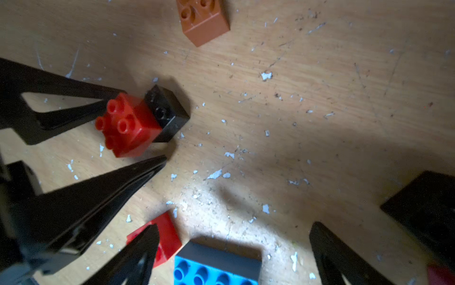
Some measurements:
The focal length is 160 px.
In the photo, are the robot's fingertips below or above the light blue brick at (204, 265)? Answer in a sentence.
The robot's fingertips appear above the light blue brick at (204, 265) in the photo.
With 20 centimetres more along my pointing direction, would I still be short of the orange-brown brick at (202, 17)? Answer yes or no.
no
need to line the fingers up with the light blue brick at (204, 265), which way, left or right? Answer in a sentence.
To grasp the light blue brick at (204, 265), the jaws have to slide left.
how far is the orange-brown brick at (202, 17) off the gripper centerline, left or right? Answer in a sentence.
The left/right displacement of the orange-brown brick at (202, 17) relative to the tool tip is 2.1 centimetres left.
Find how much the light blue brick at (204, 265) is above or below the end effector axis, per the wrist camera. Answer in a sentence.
In the tool frame, the up-or-down offset from the tool line to the light blue brick at (204, 265) is 3.5 centimetres down.
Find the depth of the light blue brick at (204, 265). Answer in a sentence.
Along the camera's viewing axis, the light blue brick at (204, 265) is 11.2 centimetres out.
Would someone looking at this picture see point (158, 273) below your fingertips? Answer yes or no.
Yes.
